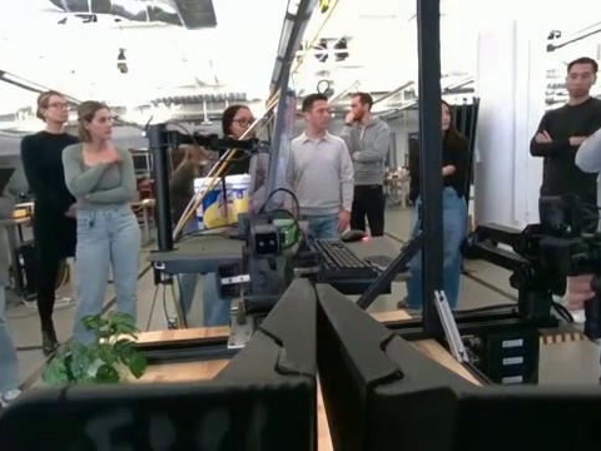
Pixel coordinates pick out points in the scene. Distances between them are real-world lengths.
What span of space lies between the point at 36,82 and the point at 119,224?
10.567ft

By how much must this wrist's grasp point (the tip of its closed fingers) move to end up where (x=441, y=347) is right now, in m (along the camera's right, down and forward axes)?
(0.291, 0.238, 0.756)

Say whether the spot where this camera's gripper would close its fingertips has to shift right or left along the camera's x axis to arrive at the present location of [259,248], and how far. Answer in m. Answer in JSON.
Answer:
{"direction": "left", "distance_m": 0.073}

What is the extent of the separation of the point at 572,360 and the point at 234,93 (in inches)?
149.08

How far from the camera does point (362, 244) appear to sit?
160.6cm

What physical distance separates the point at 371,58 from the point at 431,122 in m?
3.930

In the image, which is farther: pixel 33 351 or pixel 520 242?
pixel 33 351

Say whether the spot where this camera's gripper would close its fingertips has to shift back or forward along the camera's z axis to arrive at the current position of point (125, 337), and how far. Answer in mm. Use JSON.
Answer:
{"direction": "forward", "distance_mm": 684}

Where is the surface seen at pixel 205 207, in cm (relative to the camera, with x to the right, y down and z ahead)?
(-35.7, -6.8, 151.5)

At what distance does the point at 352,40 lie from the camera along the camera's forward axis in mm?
4347

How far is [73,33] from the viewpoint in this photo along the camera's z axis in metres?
4.193

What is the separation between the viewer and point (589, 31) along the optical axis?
3.640 meters

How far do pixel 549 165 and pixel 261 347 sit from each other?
11.867 ft

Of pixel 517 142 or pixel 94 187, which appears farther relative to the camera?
pixel 517 142

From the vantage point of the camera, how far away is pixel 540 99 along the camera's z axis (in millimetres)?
3727

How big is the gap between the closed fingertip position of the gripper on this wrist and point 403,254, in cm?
80.0

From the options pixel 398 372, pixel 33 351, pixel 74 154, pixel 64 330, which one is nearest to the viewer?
pixel 398 372

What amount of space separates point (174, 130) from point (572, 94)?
116.94 inches

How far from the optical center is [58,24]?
13.610ft

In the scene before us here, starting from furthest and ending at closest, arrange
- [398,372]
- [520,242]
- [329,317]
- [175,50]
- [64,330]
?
[175,50], [64,330], [520,242], [329,317], [398,372]

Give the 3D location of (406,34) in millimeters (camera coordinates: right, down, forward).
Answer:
(1109, -2013, 4328)

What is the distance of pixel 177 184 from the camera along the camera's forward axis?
1417 mm

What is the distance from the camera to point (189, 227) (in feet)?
4.928

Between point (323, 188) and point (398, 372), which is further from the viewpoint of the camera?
point (323, 188)

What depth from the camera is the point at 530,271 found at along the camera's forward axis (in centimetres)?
92.4

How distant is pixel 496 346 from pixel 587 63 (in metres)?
2.836

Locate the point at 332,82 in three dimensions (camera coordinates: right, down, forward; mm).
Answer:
(340, -1554, 4428)
